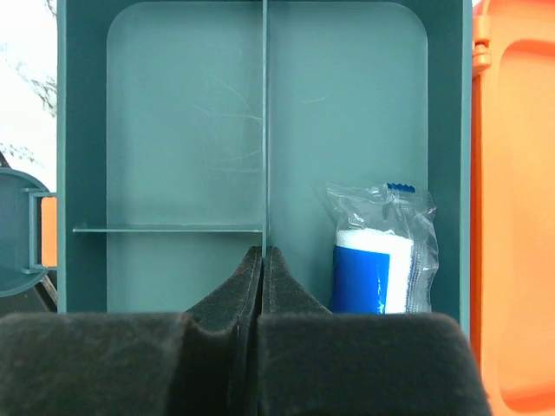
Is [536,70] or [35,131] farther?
[35,131]

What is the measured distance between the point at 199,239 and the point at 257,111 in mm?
61

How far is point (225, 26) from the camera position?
146 mm

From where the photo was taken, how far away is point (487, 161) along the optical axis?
147 millimetres

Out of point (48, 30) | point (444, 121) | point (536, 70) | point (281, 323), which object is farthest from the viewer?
point (48, 30)

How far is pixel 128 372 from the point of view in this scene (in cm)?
3.1

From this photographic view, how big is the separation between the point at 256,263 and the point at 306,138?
0.193 ft

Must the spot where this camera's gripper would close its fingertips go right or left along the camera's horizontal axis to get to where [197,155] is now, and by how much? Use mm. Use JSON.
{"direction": "left", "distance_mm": 29}

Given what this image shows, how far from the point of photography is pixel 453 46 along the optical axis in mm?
129

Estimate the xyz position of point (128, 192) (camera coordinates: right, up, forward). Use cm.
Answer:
(-6.5, 0.7, 14.5)

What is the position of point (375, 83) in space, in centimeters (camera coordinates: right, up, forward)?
(4.1, 5.5, 14.7)

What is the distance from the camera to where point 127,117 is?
0.475 ft

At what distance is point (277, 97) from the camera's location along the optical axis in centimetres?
14.5

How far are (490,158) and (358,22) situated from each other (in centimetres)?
8.3

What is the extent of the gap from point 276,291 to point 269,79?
0.093m

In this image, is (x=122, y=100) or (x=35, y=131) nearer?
(x=122, y=100)

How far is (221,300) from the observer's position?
0.286 ft

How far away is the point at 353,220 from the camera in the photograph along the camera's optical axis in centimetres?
13.2

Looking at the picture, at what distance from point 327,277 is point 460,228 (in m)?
0.057

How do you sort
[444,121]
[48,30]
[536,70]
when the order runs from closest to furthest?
1. [444,121]
2. [536,70]
3. [48,30]

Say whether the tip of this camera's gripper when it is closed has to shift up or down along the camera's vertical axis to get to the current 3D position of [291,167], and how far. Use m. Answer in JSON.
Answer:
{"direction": "up", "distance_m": 0.038}

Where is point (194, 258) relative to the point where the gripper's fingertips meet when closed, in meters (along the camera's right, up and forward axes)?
(-0.031, -0.002, 0.000)

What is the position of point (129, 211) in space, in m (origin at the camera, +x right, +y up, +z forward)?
(-0.065, -0.001, 0.146)

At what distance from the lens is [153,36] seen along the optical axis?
14.5 centimetres

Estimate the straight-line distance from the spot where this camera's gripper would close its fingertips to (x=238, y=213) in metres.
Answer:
0.021

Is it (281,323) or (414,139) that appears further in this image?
(414,139)

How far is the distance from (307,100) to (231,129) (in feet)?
0.115
